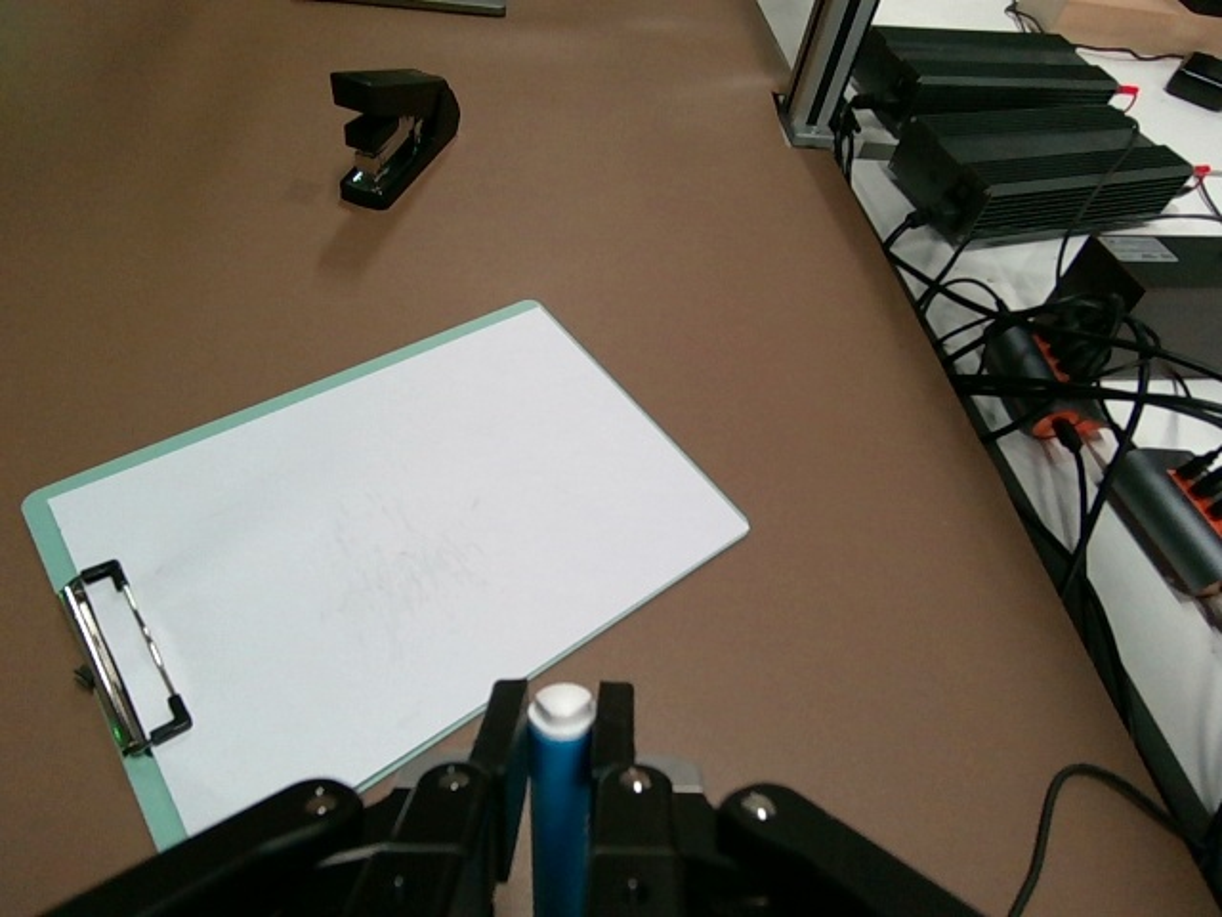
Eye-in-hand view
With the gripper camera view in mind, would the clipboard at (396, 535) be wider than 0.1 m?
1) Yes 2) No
1) Yes
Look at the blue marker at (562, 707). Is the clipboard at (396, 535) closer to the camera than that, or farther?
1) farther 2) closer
1) farther
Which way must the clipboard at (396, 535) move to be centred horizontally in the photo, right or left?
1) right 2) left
1) right
